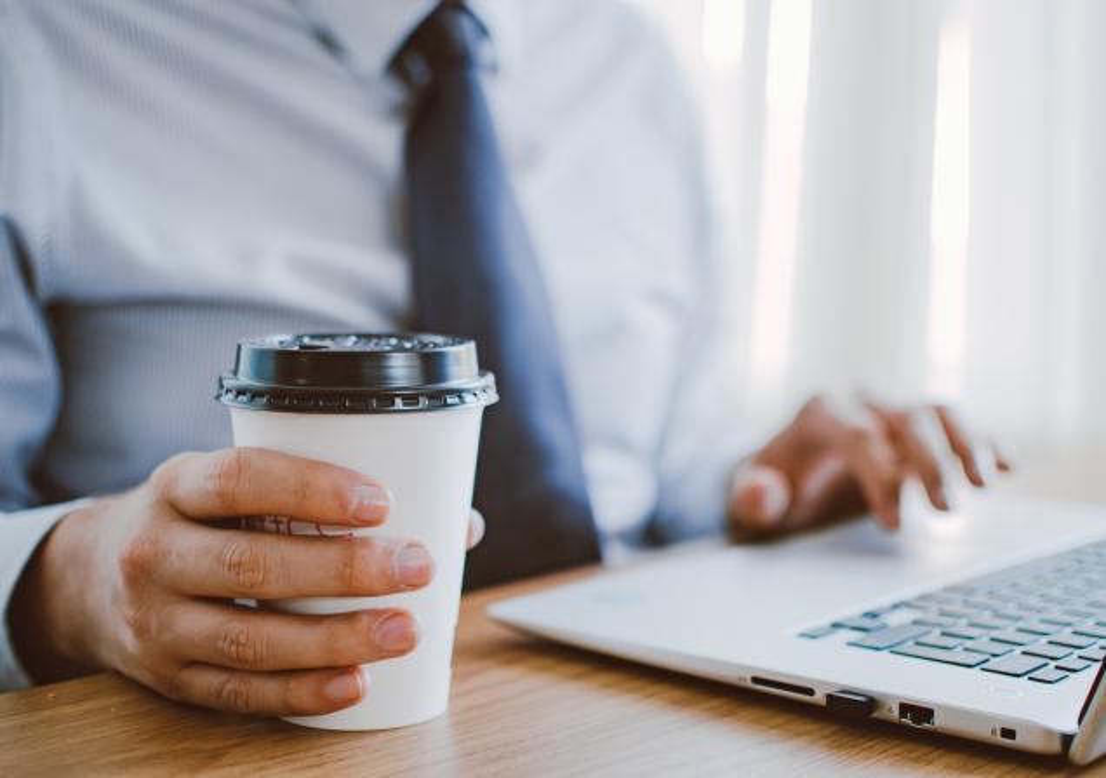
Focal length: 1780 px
Query: Distance of the white paper cup at (416, 514) relative to the black plastic lid at (355, 375)? Round it.
Result: 5 centimetres
Query: Could you estimate how far the white paper cup is from the camera? Round it.
Result: 57 centimetres
Query: What's the depth of the black plastic lid in this frame? Round it.
Result: 55 centimetres
